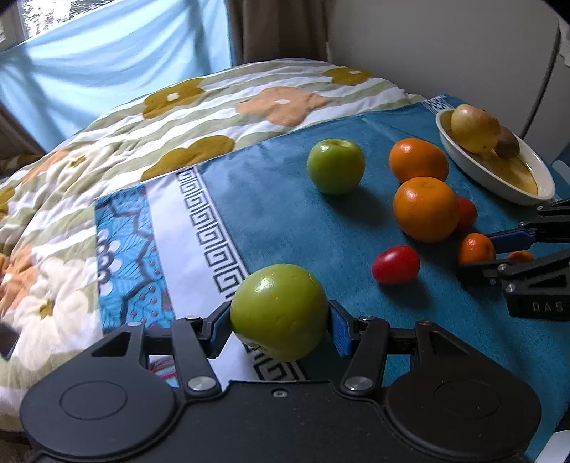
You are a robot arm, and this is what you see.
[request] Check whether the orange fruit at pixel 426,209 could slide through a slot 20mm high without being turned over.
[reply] nope
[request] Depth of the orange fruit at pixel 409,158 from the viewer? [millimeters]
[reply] 210mm
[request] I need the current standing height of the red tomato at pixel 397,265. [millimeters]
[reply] 25mm
